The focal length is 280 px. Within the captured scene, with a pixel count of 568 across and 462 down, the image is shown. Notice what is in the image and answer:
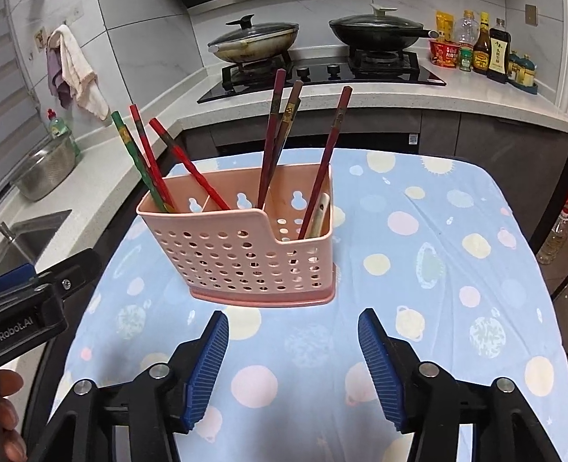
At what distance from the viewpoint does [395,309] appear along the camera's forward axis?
0.281m

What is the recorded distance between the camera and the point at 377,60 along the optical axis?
76.8 centimetres

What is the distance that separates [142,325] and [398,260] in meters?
0.343

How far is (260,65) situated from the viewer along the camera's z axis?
0.857 metres

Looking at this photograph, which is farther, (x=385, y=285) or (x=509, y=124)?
(x=509, y=124)

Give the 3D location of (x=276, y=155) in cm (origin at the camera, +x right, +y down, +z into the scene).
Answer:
(-0.7, -6.7, 23.8)

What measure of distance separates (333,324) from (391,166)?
304 mm

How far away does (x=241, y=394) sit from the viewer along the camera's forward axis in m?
0.243

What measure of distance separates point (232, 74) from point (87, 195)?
65.8 cm

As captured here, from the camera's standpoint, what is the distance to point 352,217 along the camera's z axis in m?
0.394

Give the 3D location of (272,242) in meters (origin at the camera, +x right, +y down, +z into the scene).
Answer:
(-0.010, 0.010, 0.238)

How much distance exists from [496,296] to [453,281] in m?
0.063

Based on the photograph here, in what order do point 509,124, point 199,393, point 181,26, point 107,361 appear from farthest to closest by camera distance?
point 181,26 > point 509,124 > point 107,361 > point 199,393

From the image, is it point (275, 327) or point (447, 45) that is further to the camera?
point (447, 45)

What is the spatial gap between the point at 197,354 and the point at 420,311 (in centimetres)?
26.8

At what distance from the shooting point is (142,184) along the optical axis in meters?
0.576

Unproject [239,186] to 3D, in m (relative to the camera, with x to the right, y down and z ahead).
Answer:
(-0.045, -0.045, 0.275)

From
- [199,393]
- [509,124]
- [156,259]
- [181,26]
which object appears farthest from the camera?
[181,26]

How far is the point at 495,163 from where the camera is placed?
26.24 inches

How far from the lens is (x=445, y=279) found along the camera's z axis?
0.960 ft

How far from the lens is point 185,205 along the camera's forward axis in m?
0.301

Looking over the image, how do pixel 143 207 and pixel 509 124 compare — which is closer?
pixel 143 207

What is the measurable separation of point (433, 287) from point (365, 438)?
187 mm
